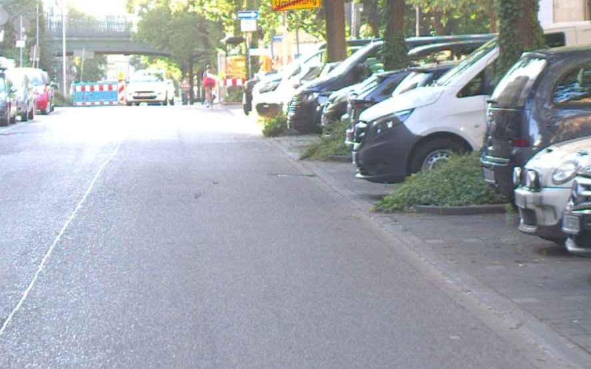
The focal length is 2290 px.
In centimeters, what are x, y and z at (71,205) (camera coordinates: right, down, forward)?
(-238, 22, 2421)

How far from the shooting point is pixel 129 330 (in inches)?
518

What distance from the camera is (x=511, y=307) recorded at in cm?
1445

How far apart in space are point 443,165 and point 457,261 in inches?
268

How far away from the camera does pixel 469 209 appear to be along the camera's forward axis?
72.6ft

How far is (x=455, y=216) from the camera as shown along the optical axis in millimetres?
21957

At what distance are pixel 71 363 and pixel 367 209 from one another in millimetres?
12384

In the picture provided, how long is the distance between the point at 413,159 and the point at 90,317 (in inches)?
444

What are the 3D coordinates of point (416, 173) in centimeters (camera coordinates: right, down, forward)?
(131, -12, 2494)

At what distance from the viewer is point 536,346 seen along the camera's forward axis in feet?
40.5

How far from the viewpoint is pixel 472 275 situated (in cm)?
1651

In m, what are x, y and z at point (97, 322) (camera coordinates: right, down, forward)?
(-1.17, 0.81, 13.57)

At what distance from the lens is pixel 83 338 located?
12746 millimetres

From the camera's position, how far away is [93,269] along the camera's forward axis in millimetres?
16914

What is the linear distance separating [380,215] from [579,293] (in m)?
7.95

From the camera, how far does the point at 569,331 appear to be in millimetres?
13043

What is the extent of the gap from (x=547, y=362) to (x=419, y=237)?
27.8 feet
